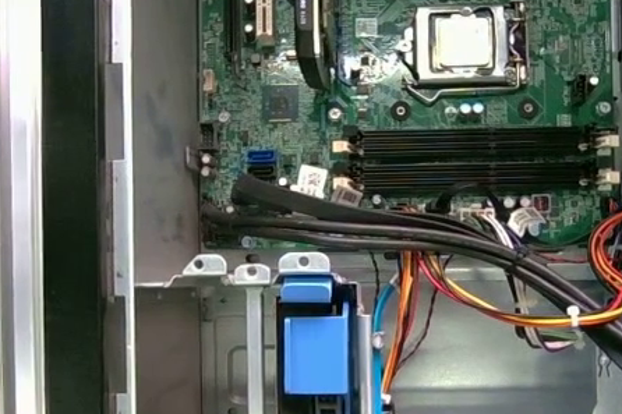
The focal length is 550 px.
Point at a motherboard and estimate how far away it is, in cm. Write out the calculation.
Pixel: (380, 73)
Edge pixels: (200, 92), (614, 92)
Span in the image = 614 − 200 = 414 px
Physical span ≈ 24.6 cm
Depth = focal length × physical span / span in the image = 550 × 24.6 / 414 = 32.7 cm
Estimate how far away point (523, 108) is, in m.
0.32
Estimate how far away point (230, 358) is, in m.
0.34
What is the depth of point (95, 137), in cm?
17.4
